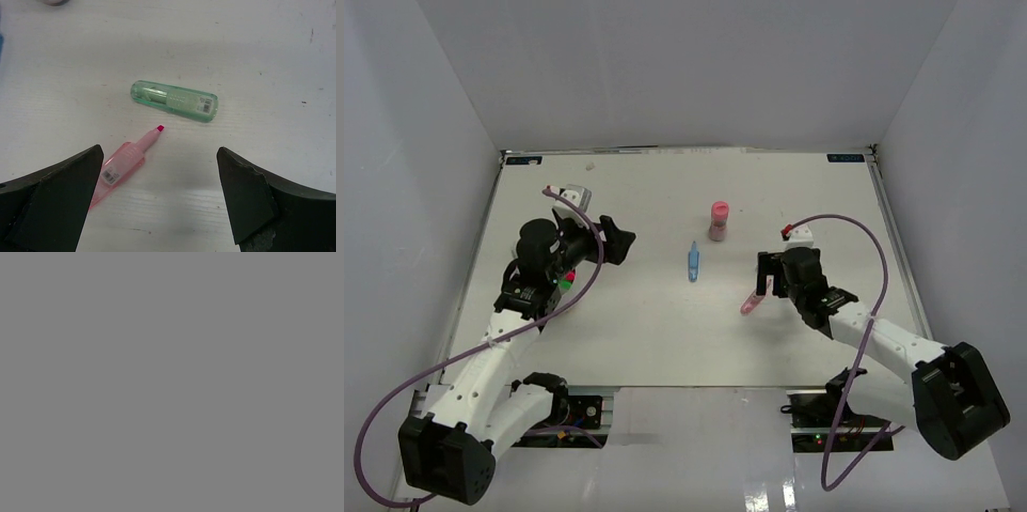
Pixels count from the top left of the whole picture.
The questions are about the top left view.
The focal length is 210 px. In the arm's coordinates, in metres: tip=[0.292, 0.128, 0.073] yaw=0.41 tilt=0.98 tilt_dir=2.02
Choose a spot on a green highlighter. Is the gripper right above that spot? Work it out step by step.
Green highlighter: at (173, 101)
Going straight down, the gripper lands at: (164, 150)
Error right in the picture ≈ 0.008 m
Error up in the picture ≈ 0.047 m
Picture right, in the arm's axes = (cos(yaw), sin(yaw)) = (cos(0.41), sin(0.41)) = (0.917, 0.399)
Picture up, in the arm's axes = (-sin(yaw), cos(yaw)) = (-0.399, 0.917)
Move = error right · picture right + error up · picture up = 0.008 · (0.917, 0.399) + 0.047 · (-0.399, 0.917) = (-0.011, 0.046) m
Goal = tip + move = (0.292, 0.128) + (-0.011, 0.046) = (0.281, 0.174) m
Length of the move = √((-0.011)² + 0.046²) = 0.047 m
Lined up (within 0.02 m)? 0.047 ≥ 0.02, so no
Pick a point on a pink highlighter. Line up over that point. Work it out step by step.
Pink highlighter: at (121, 166)
Going straight down, the gripper lands at: (164, 150)
Error right in the picture ≈ -0.039 m
Error up in the picture ≈ -0.016 m
Picture right, in the arm's axes = (cos(yaw), sin(yaw)) = (cos(0.41), sin(0.41)) = (0.917, 0.399)
Picture up, in the arm's axes = (-sin(yaw), cos(yaw)) = (-0.399, 0.917)
Move = error right · picture right + error up · picture up = -0.039 · (0.917, 0.399) + (-0.016) · (-0.399, 0.917) = (-0.029, -0.030) m
Goal = tip + move = (0.292, 0.128) + (-0.029, -0.030) = (0.263, 0.098) m
Length of the move = √((-0.029)² + (-0.030)²) = 0.042 m
Lined up to begin with (within 0.02 m)? 0.042 ≥ 0.02, so no
